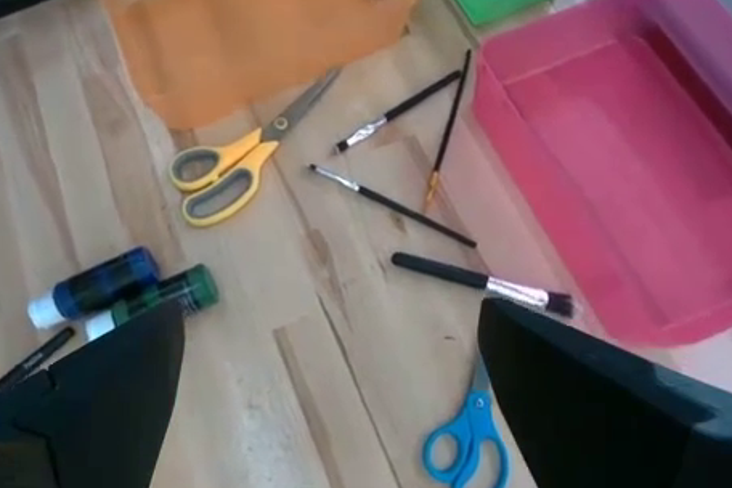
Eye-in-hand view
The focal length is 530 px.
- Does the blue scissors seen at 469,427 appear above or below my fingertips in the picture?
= below
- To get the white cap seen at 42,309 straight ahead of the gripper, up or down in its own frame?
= down
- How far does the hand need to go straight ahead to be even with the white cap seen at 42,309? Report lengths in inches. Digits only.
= 10.3
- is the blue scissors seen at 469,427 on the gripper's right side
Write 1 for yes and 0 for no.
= 1
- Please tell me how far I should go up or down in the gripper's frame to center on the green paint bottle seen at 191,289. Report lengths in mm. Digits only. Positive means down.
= 119
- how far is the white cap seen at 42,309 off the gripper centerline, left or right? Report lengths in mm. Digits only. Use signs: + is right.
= -205
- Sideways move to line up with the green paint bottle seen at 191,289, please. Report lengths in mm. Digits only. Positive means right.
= -87
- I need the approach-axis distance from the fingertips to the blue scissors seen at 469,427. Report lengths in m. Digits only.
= 0.202
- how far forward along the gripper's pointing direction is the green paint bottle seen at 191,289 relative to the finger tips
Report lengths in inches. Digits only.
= 10.2
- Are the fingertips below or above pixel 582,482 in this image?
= above
